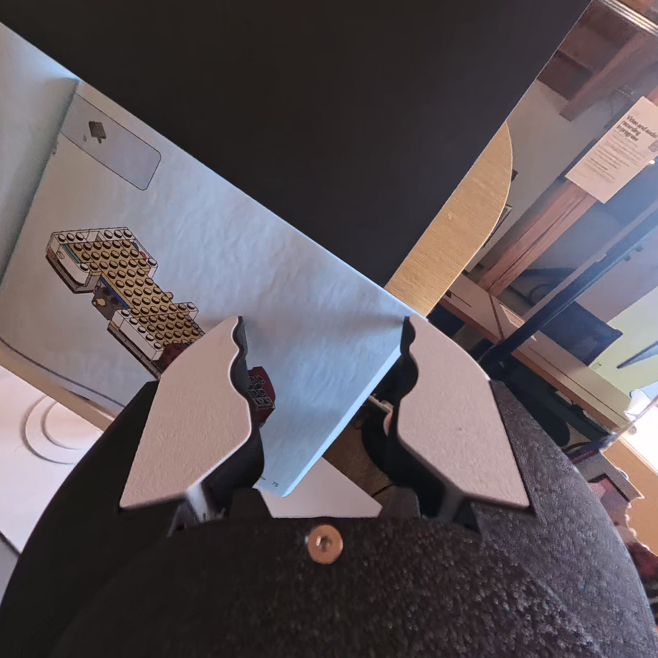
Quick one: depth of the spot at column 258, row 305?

0.138 m, roughly.

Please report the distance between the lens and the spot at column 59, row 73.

0.125 m, roughly.

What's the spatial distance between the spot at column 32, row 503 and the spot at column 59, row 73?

I'd say 0.286 m.

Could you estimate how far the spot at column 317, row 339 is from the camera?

About 0.138 m from the camera.

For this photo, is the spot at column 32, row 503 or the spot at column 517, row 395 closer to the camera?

It looks like the spot at column 32, row 503 is nearer.

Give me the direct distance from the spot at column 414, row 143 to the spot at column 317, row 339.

My estimate is 0.091 m.

